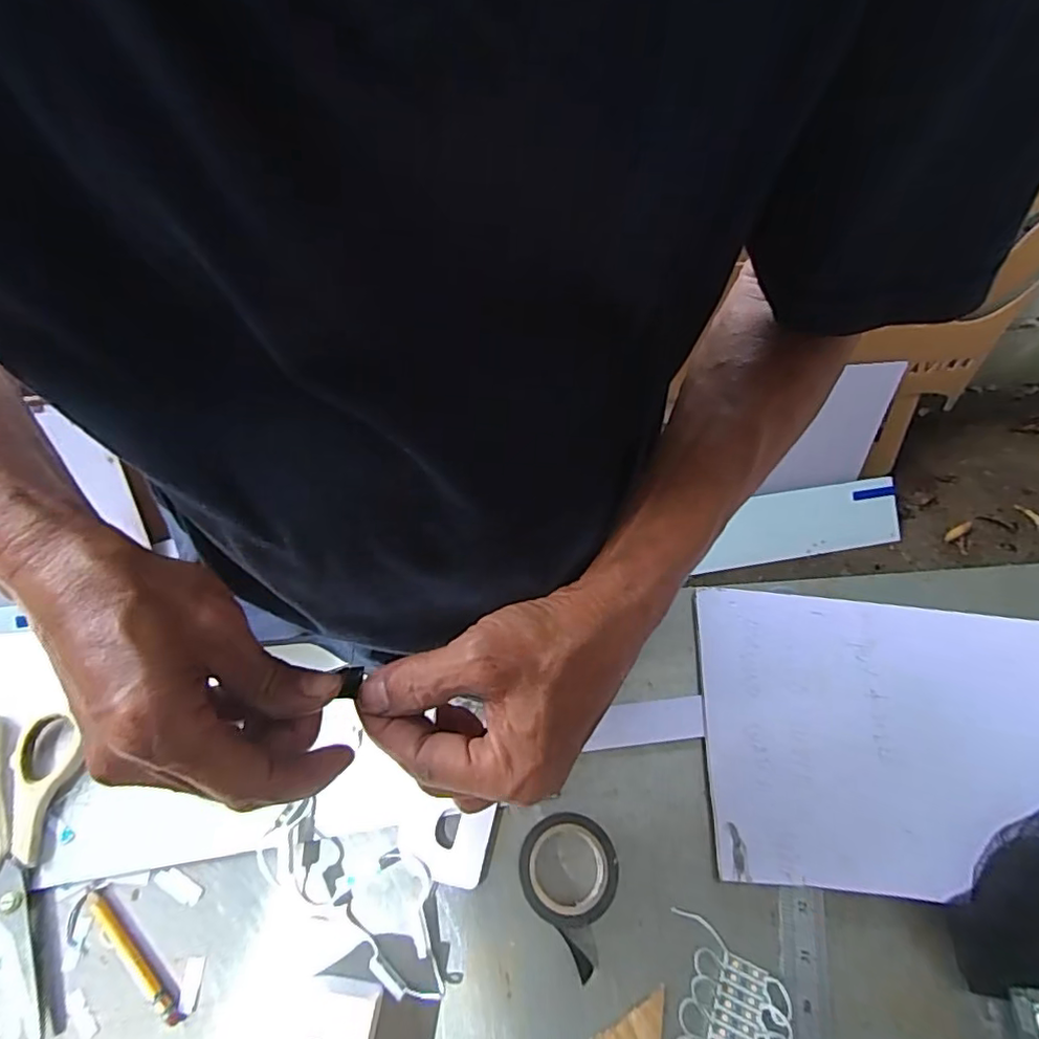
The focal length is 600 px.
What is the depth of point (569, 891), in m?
0.357
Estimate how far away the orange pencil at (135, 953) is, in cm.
34.0
